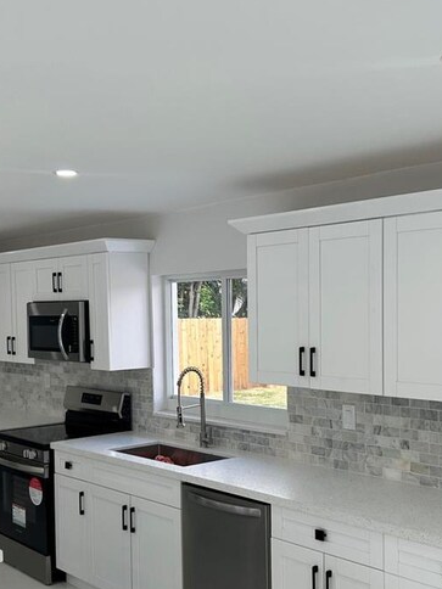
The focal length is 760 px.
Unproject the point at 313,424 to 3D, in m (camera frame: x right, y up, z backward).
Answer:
(0.49, -0.69, -4.02)

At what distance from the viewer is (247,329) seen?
423 cm

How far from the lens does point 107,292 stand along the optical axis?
4924 millimetres

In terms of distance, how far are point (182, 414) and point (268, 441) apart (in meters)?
0.76

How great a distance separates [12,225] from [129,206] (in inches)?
53.1

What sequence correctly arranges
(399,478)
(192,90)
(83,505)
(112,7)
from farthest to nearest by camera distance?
1. (83,505)
2. (399,478)
3. (192,90)
4. (112,7)

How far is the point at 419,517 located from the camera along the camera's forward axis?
2.96 metres

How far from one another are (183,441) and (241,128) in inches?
99.1

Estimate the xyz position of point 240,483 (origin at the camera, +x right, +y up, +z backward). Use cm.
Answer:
(9, -90, -357)

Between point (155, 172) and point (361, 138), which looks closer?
point (361, 138)

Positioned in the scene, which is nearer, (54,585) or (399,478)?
(399,478)

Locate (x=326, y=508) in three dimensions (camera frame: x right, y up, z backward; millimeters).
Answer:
(442, -892, -3137)

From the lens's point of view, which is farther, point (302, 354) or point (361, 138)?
point (302, 354)

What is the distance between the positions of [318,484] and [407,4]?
238 centimetres

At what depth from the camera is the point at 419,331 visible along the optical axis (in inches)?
124

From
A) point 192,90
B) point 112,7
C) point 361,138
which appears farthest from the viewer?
point 361,138

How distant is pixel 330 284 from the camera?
11.6 ft

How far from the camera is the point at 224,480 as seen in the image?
366cm

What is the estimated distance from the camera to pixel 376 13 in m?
1.78

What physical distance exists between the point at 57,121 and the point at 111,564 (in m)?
2.75

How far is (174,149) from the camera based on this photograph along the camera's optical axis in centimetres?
313

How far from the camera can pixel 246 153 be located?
325 cm

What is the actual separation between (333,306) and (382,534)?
1.07 m
